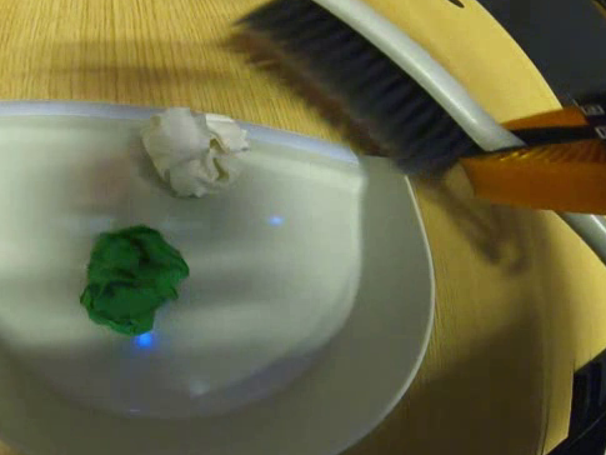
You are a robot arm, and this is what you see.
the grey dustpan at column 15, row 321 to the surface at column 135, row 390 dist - 6.1 cm
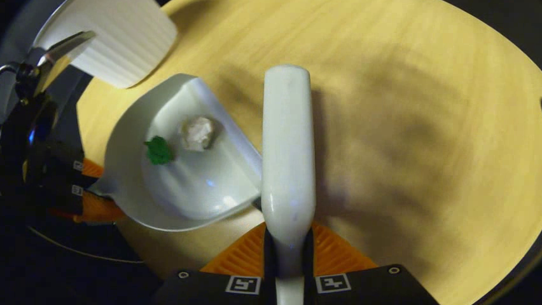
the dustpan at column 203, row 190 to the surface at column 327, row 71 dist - 20.5 cm
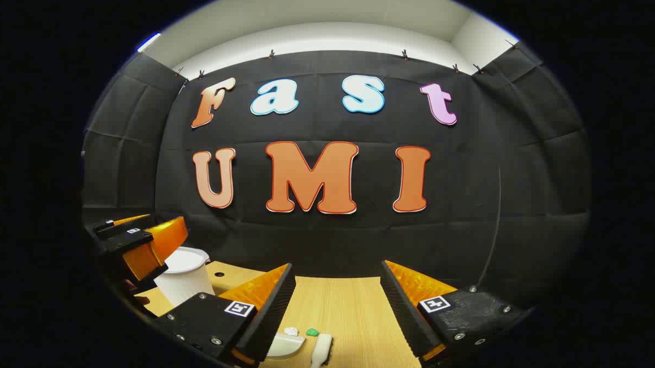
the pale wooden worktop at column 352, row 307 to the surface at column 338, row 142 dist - 67.9 cm
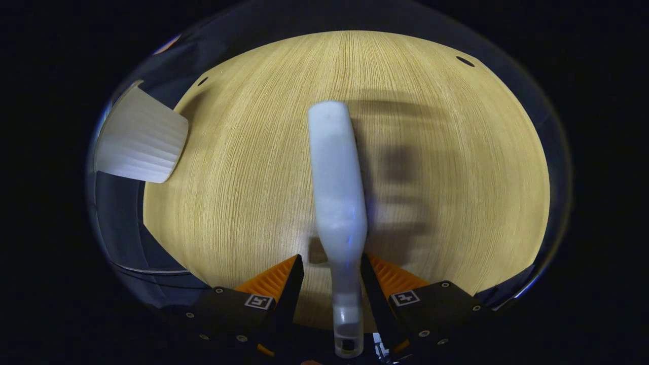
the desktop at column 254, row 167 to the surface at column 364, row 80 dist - 19.7 cm
